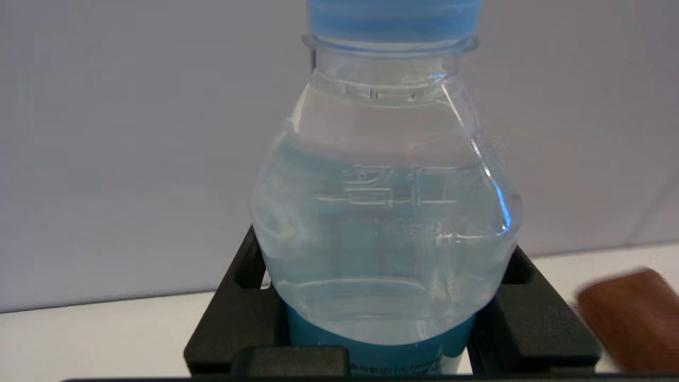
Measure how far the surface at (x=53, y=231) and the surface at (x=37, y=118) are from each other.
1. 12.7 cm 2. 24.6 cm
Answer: 1. 12.7 cm
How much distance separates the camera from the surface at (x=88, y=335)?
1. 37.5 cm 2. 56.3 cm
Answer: 1. 37.5 cm
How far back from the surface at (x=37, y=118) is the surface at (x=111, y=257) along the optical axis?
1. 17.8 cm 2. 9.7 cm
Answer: 2. 9.7 cm
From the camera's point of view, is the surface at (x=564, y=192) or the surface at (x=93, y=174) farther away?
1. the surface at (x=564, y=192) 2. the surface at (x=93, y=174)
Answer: 1. the surface at (x=564, y=192)
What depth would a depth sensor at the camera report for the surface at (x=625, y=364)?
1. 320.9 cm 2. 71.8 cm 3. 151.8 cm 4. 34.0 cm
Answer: 4. 34.0 cm
